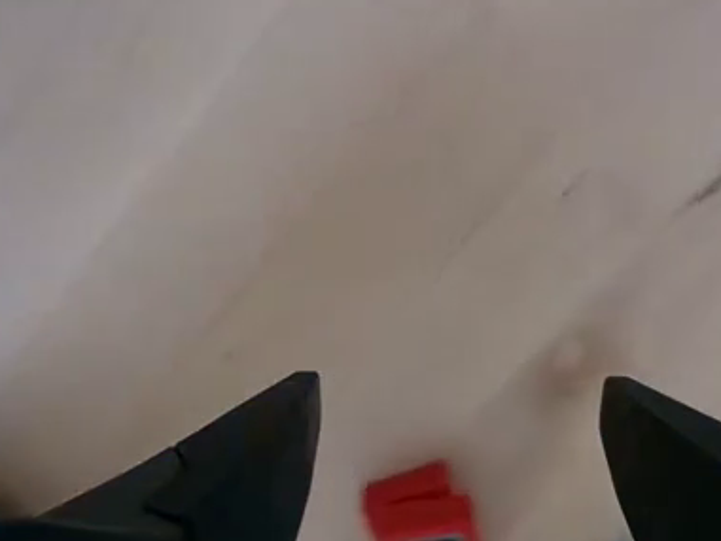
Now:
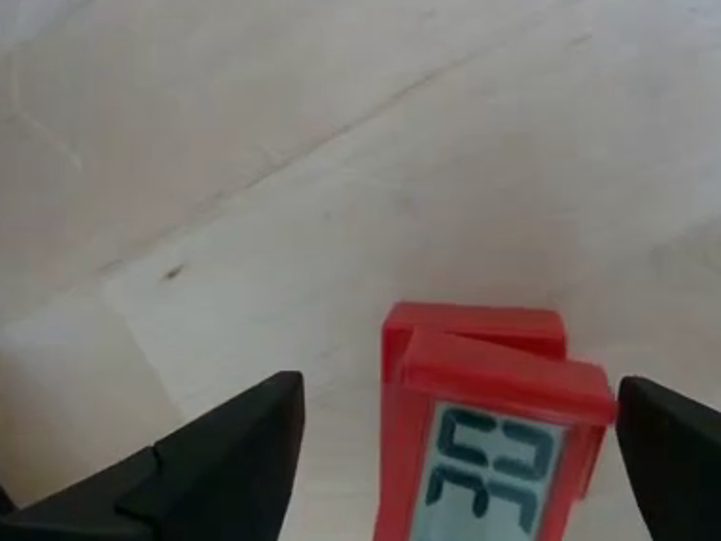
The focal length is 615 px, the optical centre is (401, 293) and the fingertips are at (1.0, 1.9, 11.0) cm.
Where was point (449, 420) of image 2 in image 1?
out of view
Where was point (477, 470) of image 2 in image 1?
out of view
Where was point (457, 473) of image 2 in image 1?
out of view
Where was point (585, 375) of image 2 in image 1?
[461, 502]
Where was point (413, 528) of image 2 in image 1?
out of view
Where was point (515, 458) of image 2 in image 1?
out of view
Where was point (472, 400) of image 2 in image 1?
[414, 535]
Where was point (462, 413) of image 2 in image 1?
out of view
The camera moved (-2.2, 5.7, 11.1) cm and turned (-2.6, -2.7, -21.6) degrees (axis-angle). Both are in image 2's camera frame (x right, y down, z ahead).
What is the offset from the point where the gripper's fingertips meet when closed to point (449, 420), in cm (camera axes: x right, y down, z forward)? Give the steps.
Match in image 1: out of view, so can't triangulate
Depth by eye: about 9.8 cm
Right of the camera = (x - centre x) * depth / focal length = (449 - 401) * 9.8 / 615 = 0.8 cm
Down from the camera = (y - centre y) * depth / focal length = (420 - 293) * 9.8 / 615 = 2.0 cm
Offset = (right, down, depth) - fingertips = (0.8, 2.0, 9.8) - (1.0, 1.9, 11.0) = (-0.2, 0.1, -1.2) cm
Is that point where the fingertips would close? yes
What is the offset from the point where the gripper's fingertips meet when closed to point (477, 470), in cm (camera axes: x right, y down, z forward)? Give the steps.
Match in image 1: out of view, so can't triangulate
Depth by eye: about 9.9 cm
Right of the camera = (x - centre x) * depth / focal length = (477 - 401) * 9.9 / 615 = 1.2 cm
Down from the camera = (y - centre y) * depth / focal length = (470 - 293) * 9.9 / 615 = 2.8 cm
Offset = (right, down, depth) - fingertips = (1.2, 2.8, 9.9) - (1.0, 1.9, 11.0) = (0.2, 0.9, -1.1) cm
Is that point where the fingertips would close? yes
